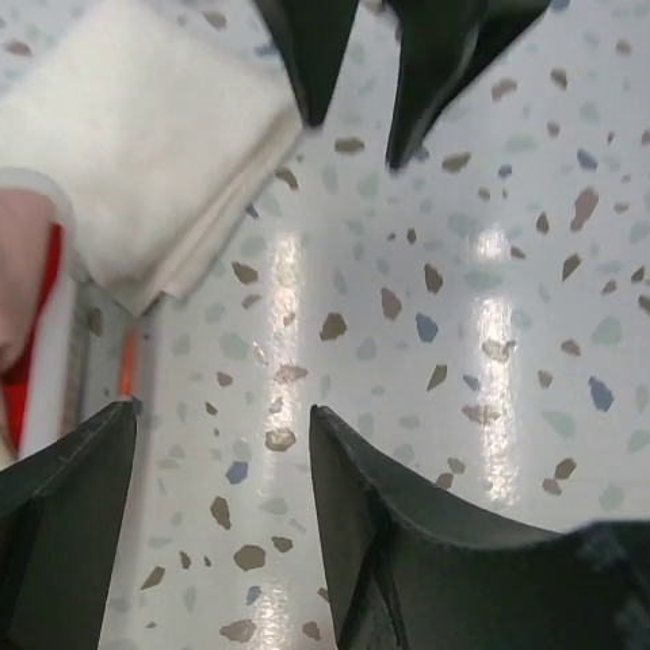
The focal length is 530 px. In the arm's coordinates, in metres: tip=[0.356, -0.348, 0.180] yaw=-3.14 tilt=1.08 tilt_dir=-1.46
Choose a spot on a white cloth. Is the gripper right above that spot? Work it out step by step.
White cloth: pixel (161, 134)
Going straight down, the gripper lands at: (292, 435)
Offset right in the picture: about -0.081 m
Offset up in the picture: about 0.197 m
Picture right, in the arm's axes = (cos(yaw), sin(yaw)) = (cos(-3.14), sin(-3.14)) = (-1.000, -0.002)
Picture up, in the arm's axes = (-sin(yaw), cos(yaw)) = (0.002, -1.000)
Move = offset right * picture right + offset up * picture up = -0.081 * (-1.000, -0.002) + 0.197 * (0.002, -1.000) = (0.081, -0.197) m
New position = tip + move = (0.356, -0.348) + (0.081, -0.197) = (0.437, -0.545) m
Length of the move = sqrt(0.081^2 + (-0.197)^2) = 0.213 m
Lined up (within 0.02 m)? 0.213 >= 0.02, so no
